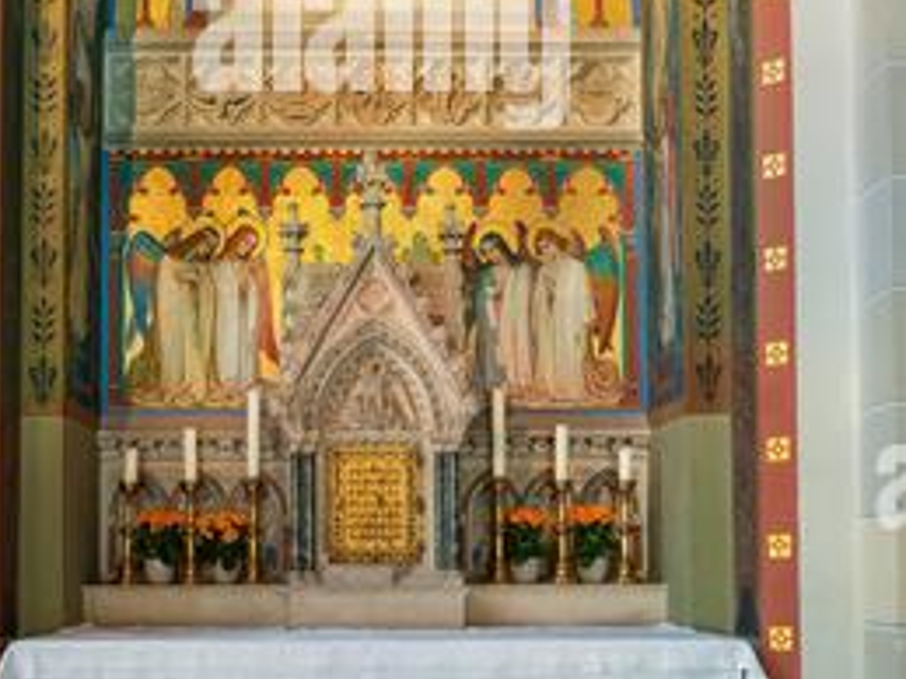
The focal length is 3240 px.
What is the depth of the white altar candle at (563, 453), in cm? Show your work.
Endpoints: (562, 424), (562, 483)
Actual size ≈ 25.5 cm
Size in pixels = 483 - 424 = 59 px
Depth = focal length × actual size / size in pixels = 3240 × 25.5 / 59 = 1400.3 cm
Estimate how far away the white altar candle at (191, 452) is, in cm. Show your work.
Endpoints: (190, 426), (190, 486)
Actual size ≈ 26.1 cm
Size in pixels = 486 - 426 = 60 px
Depth = focal length × actual size / size in pixels = 3240 × 26.1 / 60 = 1409.4 cm
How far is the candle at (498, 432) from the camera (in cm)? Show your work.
Endpoints: (499, 386), (498, 479)
Actual size ≈ 40.3 cm
Size in pixels = √((499 - 498)² + (479 - 386)²) = 93 px
Depth = focal length × actual size / size in pixels = 3240 × 40.3 / 93 = 1404.0 cm
